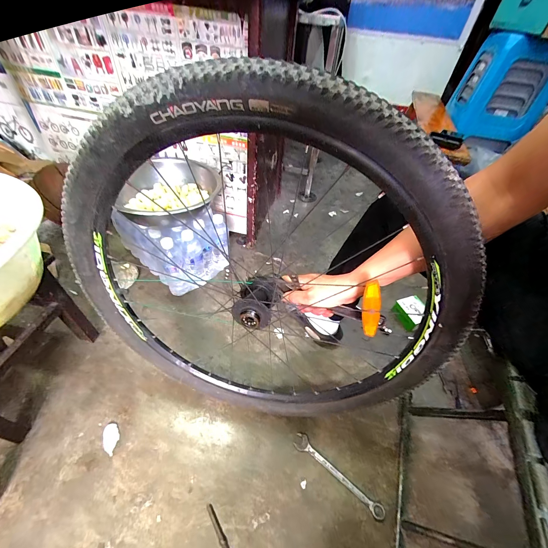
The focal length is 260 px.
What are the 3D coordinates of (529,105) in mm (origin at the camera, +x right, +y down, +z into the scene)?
(1208, -798, 1209)

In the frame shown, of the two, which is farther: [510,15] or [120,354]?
[510,15]

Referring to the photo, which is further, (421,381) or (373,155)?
(421,381)

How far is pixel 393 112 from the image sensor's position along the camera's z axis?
23.9cm

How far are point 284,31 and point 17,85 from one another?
0.892 metres

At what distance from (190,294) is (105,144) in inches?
23.87

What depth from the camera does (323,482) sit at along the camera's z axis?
1.766ft

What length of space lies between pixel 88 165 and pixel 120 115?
86 mm

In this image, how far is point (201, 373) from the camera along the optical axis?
23.67 inches

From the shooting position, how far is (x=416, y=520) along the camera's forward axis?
509 mm

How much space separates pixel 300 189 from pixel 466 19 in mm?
1603

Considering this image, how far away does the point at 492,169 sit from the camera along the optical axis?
1.078ft

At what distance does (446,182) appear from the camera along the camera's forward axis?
25.9 cm

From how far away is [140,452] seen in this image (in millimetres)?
555

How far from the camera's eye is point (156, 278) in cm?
89.1

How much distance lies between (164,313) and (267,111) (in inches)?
27.80

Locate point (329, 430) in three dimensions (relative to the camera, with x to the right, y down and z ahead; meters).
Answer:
(0.134, 0.376, 0.615)

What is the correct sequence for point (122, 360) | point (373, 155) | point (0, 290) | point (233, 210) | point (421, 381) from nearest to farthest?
point (373, 155), point (0, 290), point (421, 381), point (122, 360), point (233, 210)

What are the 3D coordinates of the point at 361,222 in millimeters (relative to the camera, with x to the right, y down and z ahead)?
(196, -114, 571)

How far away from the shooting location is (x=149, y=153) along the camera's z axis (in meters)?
0.315

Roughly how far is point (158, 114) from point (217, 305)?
658mm

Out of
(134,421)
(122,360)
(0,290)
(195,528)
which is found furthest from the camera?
(122,360)

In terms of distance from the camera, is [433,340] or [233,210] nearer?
[433,340]
